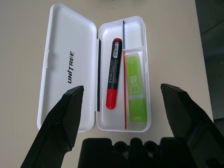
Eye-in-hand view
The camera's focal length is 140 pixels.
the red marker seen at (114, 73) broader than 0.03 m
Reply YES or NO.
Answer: NO.
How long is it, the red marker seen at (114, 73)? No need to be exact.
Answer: 0.12 m.
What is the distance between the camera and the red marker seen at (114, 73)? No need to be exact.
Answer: 0.23 m.
